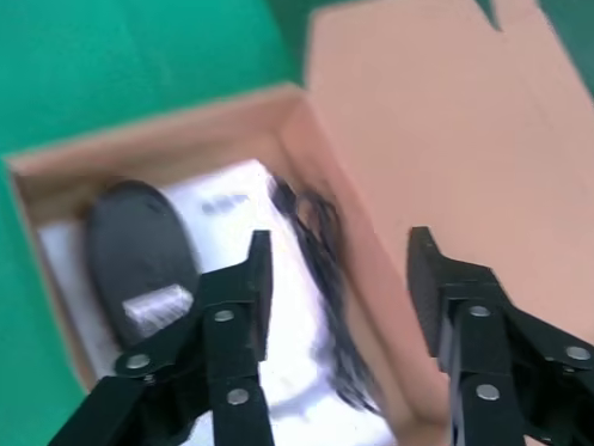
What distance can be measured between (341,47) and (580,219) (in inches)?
8.28

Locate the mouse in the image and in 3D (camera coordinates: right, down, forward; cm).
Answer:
[141,257], at (-8.6, 1.9, 29.2)

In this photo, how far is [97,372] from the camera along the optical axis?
0.290 meters

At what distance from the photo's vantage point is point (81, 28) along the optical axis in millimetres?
365

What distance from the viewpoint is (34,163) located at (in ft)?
0.924

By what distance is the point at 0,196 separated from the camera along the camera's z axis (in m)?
0.310

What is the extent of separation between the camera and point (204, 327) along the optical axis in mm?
113

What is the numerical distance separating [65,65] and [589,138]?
38.6 centimetres

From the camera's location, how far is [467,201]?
1.129 feet

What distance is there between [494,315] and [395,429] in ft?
0.814

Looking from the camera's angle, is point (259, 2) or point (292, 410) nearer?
point (292, 410)

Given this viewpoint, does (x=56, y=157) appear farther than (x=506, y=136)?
No

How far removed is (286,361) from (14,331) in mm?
156

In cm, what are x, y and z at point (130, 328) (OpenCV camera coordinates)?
(-8.9, 5.7, 28.0)

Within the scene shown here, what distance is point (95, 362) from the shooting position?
11.48 inches

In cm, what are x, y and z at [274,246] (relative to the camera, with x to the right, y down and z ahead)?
(-1.5, 1.6, 34.9)

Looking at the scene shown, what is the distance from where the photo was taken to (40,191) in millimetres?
303
